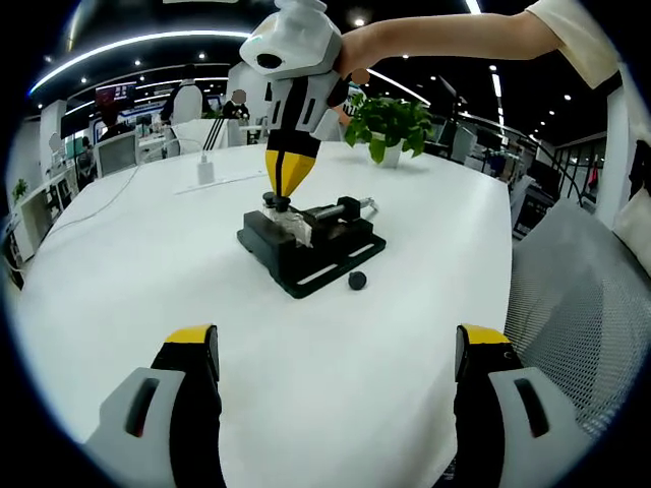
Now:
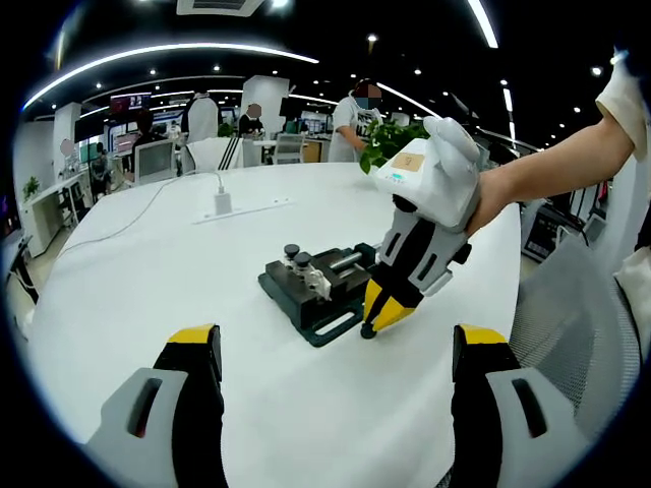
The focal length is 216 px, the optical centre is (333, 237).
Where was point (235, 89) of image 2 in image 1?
[220, 77]
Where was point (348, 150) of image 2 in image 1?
[333, 131]
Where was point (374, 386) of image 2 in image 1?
[364, 340]
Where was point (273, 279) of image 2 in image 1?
[250, 227]
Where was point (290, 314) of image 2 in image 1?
[269, 264]
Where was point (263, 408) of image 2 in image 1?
[236, 366]
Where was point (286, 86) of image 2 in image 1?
hidden
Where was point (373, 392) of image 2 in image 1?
[363, 347]
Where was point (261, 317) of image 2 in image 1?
[239, 270]
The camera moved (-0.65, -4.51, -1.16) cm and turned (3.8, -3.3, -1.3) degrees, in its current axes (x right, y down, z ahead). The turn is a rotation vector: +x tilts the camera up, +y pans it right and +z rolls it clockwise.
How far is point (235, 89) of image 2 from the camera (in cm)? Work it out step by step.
Match in image 1: (220, 77)
Lens distortion: too large to triangulate
Depth ≈ 440.4 cm
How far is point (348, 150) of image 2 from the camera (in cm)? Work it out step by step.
Match in image 1: (333, 131)
Lens distortion: too large to triangulate
Depth ≈ 168.7 cm
